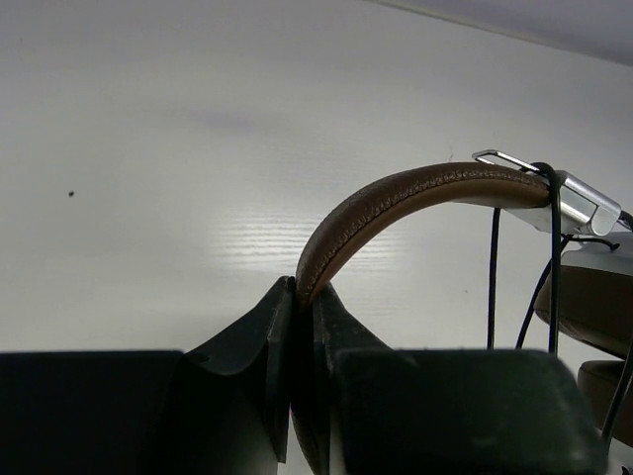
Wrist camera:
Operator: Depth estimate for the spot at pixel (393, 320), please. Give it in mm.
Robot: Around 375mm.
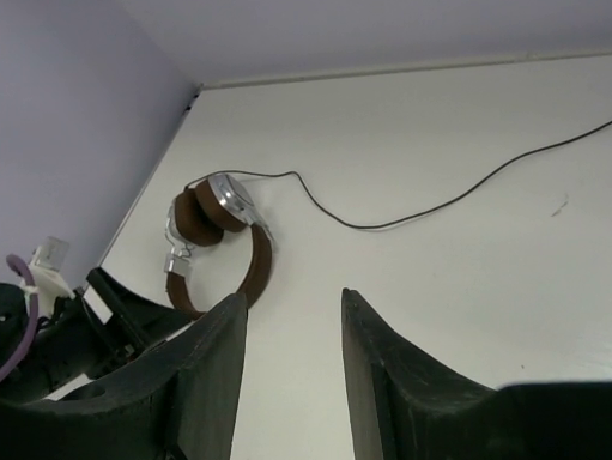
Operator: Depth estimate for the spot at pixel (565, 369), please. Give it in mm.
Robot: Around 360mm.
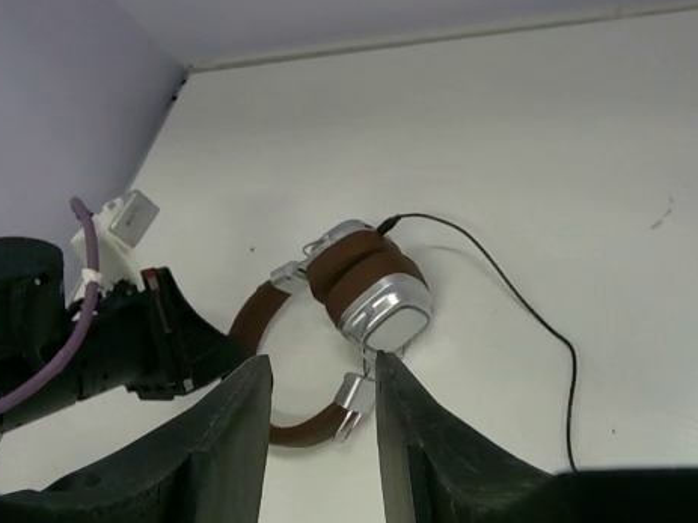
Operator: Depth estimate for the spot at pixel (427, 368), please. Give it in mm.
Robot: Around 444mm.
